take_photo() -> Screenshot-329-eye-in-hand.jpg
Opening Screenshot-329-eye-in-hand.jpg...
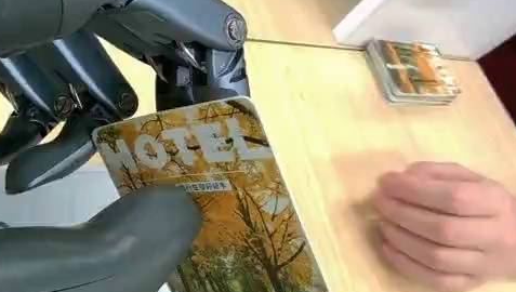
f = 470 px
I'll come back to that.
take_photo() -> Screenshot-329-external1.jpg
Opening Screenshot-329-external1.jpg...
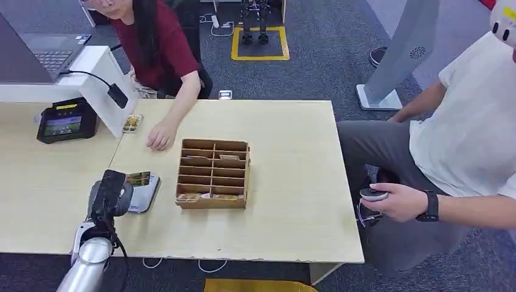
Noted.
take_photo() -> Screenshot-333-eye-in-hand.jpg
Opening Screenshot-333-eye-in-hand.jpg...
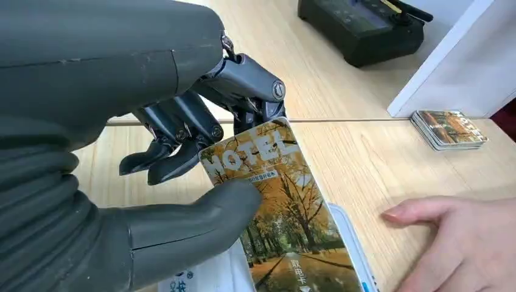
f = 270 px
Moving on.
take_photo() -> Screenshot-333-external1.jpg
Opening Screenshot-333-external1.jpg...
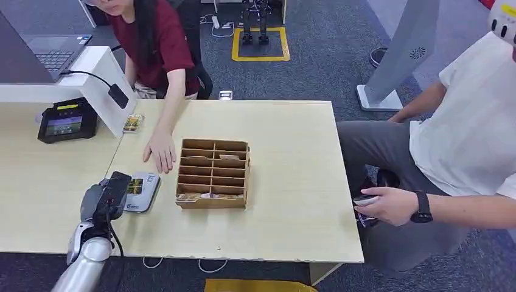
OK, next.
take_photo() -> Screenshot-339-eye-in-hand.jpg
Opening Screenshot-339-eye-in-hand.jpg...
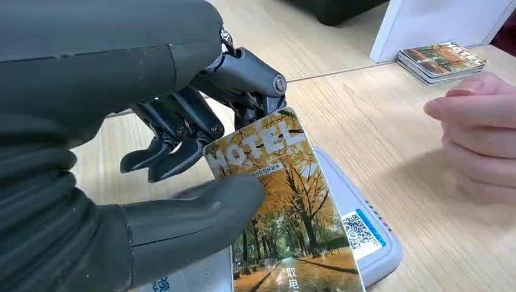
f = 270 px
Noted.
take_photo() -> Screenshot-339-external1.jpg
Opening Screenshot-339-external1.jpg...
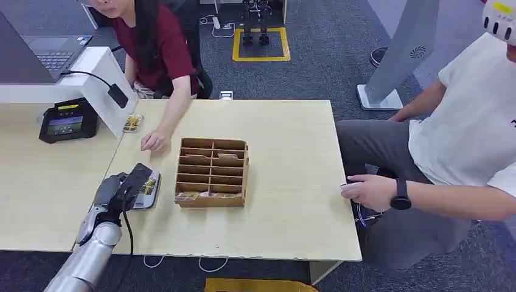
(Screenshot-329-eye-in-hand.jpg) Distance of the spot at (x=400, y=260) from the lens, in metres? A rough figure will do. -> 0.25 m
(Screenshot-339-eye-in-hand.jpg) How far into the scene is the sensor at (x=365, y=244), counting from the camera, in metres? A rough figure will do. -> 0.11 m
